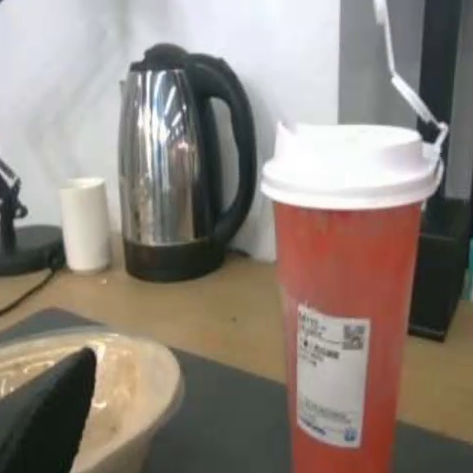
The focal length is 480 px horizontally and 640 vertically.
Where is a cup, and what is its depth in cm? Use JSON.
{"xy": [85, 220], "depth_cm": 69.7}
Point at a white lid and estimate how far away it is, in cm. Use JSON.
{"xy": [350, 167], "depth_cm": 22.2}
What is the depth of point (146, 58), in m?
0.649
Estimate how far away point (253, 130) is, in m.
0.652
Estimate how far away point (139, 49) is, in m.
0.797
